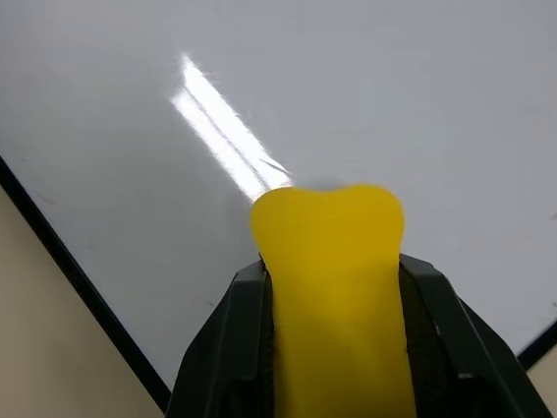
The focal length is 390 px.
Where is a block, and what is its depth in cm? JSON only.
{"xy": [328, 296], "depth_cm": 8.3}
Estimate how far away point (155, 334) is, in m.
0.10
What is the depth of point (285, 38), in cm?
12.1
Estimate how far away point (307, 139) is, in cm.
11.7
